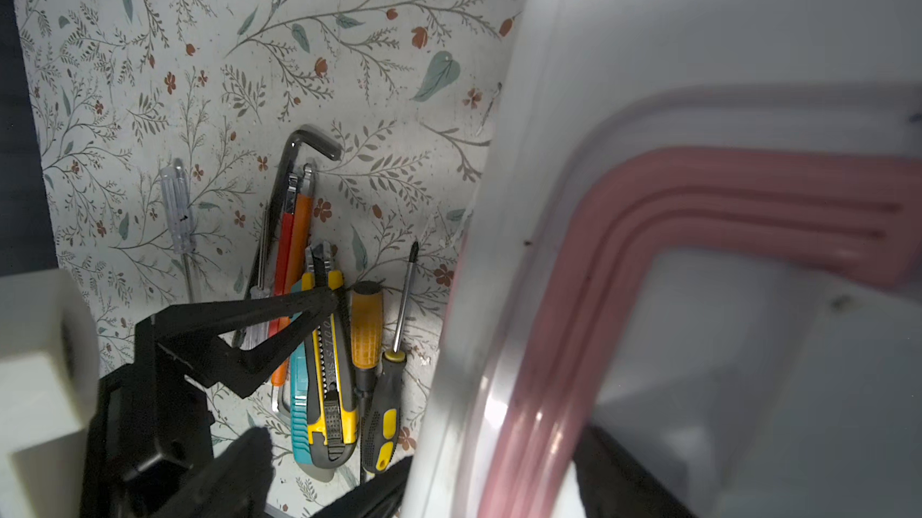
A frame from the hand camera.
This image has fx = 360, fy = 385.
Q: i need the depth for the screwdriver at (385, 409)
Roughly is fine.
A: 248 mm.
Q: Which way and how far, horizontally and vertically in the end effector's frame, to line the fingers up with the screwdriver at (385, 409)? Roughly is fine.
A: Left 26 mm, then down 120 mm.
